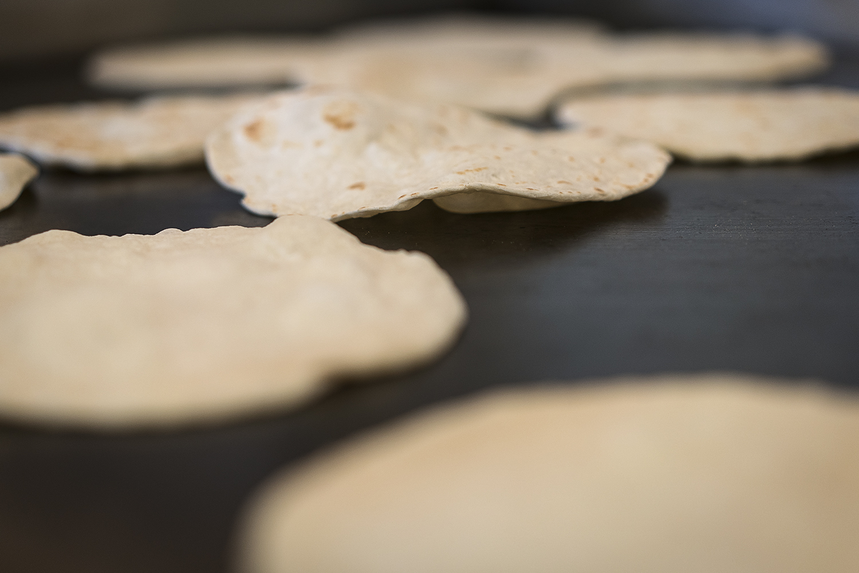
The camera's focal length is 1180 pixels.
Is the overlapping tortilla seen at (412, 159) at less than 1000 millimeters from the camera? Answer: yes
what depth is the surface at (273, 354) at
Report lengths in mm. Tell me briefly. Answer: It's roughly 374 millimeters from the lens.
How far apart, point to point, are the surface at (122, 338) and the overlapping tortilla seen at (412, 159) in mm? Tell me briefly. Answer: That's roughly 158 millimeters.
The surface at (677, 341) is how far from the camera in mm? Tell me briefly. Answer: Roughly 389 millimeters from the viewpoint.
